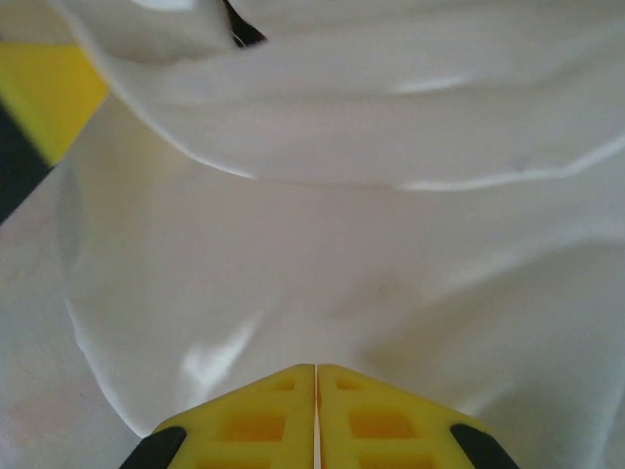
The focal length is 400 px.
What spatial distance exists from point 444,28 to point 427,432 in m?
0.10

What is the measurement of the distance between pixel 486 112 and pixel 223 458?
0.10 m

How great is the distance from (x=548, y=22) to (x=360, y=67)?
1.98 inches

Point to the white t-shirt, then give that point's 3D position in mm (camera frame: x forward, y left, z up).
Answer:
(343, 274), at (135, -11, -14)

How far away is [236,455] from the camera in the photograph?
0.188ft

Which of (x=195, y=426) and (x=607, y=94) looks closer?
(x=195, y=426)

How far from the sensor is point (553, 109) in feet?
0.33

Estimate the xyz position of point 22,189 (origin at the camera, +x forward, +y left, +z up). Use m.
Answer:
(0.118, 0.087, 0.014)

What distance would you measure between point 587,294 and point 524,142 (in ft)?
0.14

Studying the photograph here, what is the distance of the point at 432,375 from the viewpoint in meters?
0.12

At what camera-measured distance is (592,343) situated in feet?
0.34

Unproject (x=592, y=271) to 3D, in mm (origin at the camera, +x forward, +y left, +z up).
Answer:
(100, -71, -9)

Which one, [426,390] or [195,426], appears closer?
[195,426]

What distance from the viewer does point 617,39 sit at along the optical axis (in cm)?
9.2

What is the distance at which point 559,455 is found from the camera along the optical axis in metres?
0.11

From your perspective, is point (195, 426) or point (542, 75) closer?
point (195, 426)

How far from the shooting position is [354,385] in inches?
3.12

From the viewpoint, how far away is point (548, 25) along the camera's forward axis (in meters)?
0.10
